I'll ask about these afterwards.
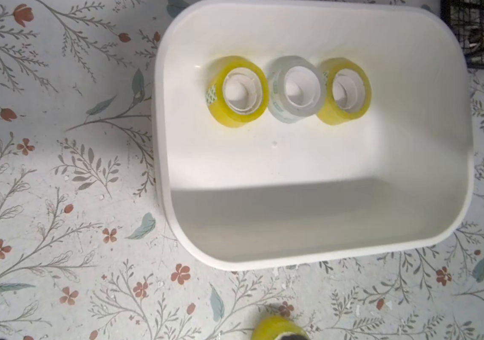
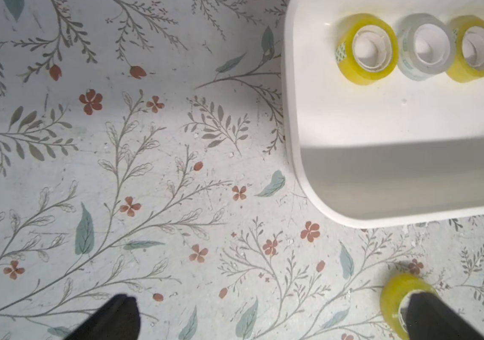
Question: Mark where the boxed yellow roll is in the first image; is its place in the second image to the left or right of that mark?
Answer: right

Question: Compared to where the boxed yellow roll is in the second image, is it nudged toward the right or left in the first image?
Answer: left

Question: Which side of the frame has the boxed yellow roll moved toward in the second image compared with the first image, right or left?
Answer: right

